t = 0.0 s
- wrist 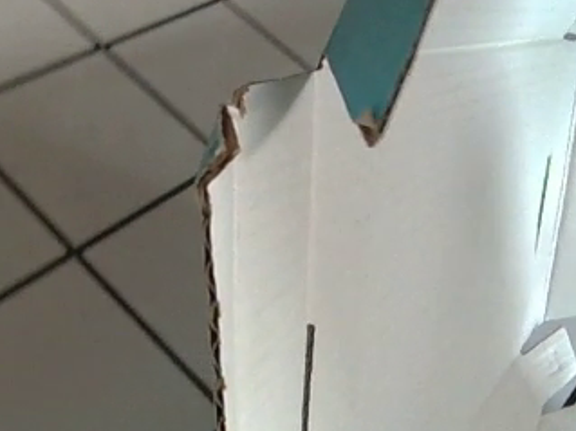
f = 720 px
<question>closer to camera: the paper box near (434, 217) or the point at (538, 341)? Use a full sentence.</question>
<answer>From the camera's viewpoint, the closer of the paper box near (434, 217) and the point at (538, 341) is the paper box near (434, 217).</answer>
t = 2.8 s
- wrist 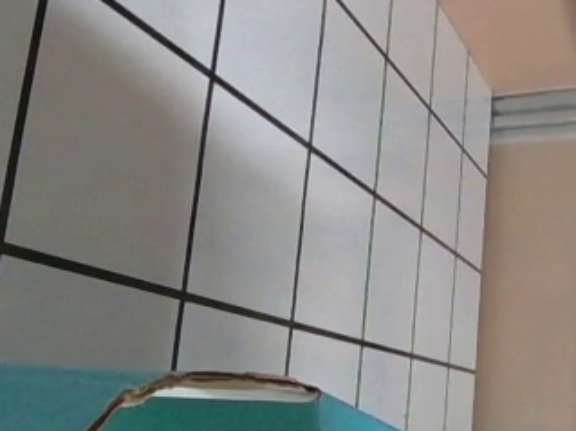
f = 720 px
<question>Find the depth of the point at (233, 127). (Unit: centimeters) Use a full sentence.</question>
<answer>The depth of the point at (233, 127) is 34 cm.</answer>
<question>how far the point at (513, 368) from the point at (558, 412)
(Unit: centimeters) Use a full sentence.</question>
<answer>The estimated distance from the point at (558, 412) to the point at (513, 368) is 6 cm.</answer>
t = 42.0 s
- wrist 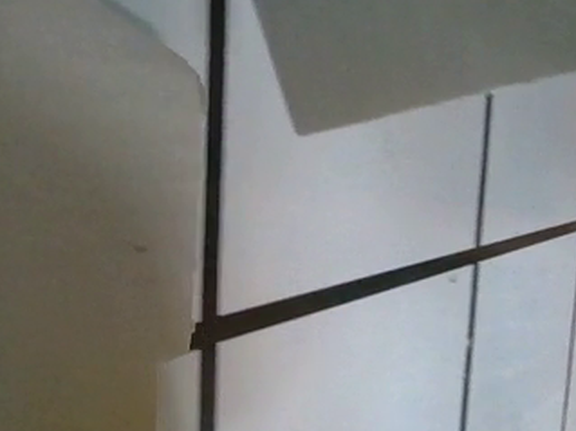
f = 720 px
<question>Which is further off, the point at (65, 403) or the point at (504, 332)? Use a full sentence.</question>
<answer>Of the pair the point at (65, 403) and the point at (504, 332), the one farther out is the point at (504, 332).</answer>
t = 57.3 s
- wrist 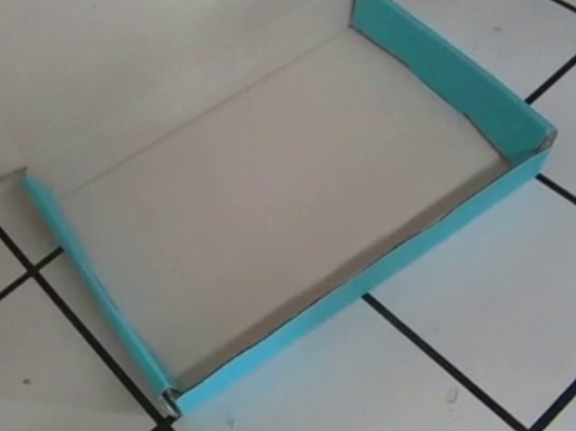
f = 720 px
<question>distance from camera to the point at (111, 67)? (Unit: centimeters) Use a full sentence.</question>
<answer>The distance between the lens and the point at (111, 67) is 31 cm.</answer>
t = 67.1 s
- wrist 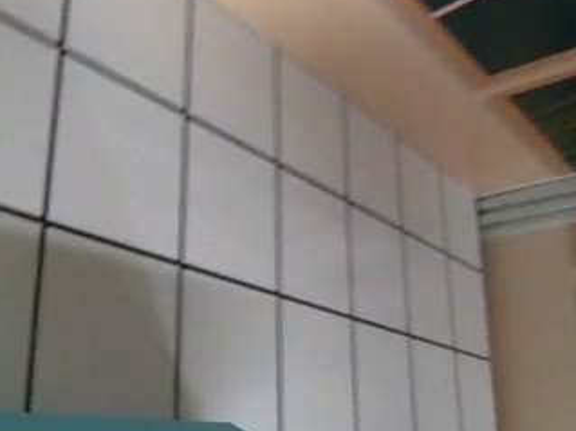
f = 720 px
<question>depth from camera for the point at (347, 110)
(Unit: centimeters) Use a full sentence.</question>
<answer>From the look of it, the point at (347, 110) is 65 cm from the camera.</answer>
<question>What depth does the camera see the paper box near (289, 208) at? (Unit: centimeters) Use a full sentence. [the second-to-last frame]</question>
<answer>From the lens, the paper box near (289, 208) is about 34 cm away.</answer>
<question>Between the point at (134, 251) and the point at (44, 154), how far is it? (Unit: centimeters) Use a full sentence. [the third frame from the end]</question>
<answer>The 3D distance between the point at (44, 154) and the point at (134, 251) comes to 2 cm.</answer>
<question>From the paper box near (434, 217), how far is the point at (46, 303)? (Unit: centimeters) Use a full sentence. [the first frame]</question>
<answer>Measured point to point, the paper box near (434, 217) and the point at (46, 303) are 17 cm apart.</answer>
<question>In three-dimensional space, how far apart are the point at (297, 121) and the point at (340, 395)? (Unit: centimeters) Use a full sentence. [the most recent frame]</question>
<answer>The vector from the point at (297, 121) to the point at (340, 395) has a length of 21 cm.</answer>
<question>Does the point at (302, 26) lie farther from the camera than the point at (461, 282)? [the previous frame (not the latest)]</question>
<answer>Yes.</answer>
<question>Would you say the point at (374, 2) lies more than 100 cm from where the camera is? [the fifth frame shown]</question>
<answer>No.</answer>
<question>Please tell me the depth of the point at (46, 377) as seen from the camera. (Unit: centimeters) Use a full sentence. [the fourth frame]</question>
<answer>From the look of it, the point at (46, 377) is 30 cm from the camera.</answer>
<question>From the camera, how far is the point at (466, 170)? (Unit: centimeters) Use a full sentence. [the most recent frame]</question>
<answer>The distance from the camera to the point at (466, 170) comes out to 81 cm.</answer>
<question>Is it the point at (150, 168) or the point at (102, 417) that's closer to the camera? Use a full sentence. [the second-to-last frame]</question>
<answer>The point at (150, 168) and the point at (102, 417) differ in depth, and the closer of them is the point at (102, 417).</answer>
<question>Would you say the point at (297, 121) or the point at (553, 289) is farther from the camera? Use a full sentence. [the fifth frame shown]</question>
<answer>Of the pair the point at (297, 121) and the point at (553, 289), the one farther out is the point at (553, 289).</answer>
